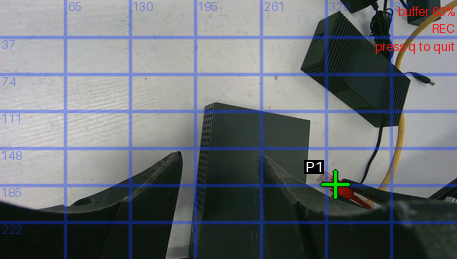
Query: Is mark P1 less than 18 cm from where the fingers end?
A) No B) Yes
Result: B)
